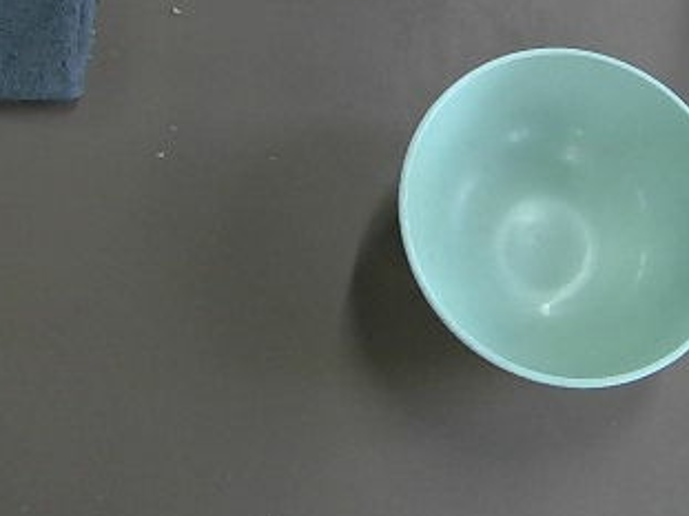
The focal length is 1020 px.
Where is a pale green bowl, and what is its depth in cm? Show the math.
Pixel: (568, 207)
Opposite edges: (569, 49), (569, 386)
Size in the image = 386 - 49 = 337 px
Real size ≈ 13.2 cm
Distance = focal length * real size / size in the image = 1020 * 13.2 / 337 = 40.0 cm
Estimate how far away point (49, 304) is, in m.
0.406
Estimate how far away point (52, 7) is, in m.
0.435
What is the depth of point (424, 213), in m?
0.401
